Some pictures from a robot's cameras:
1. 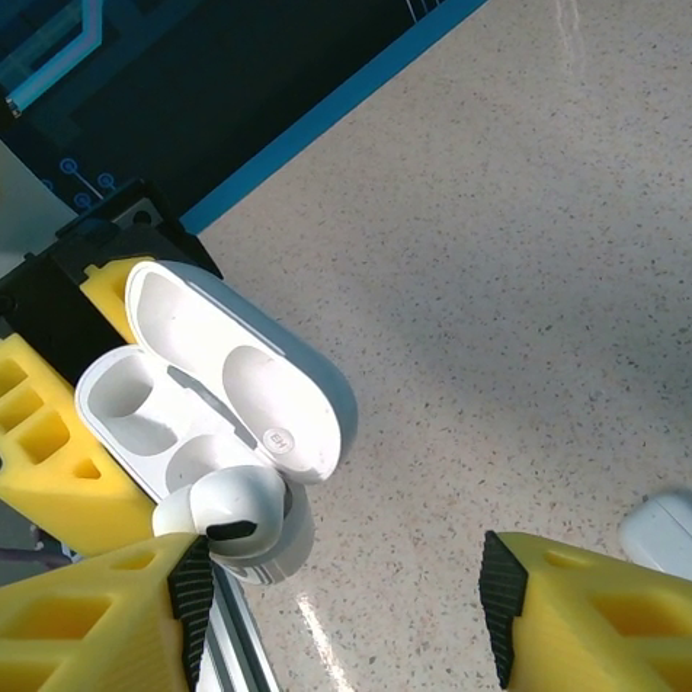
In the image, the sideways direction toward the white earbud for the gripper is left.
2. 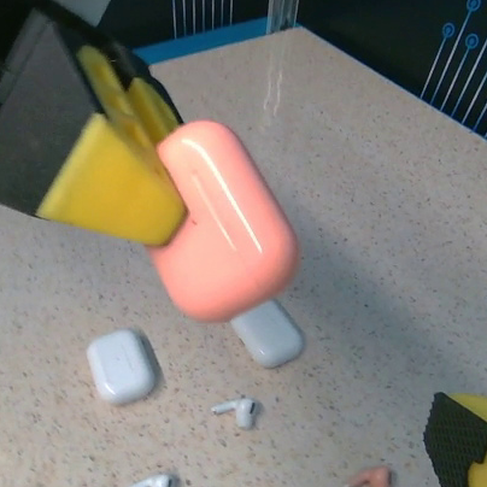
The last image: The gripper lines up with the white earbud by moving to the left.
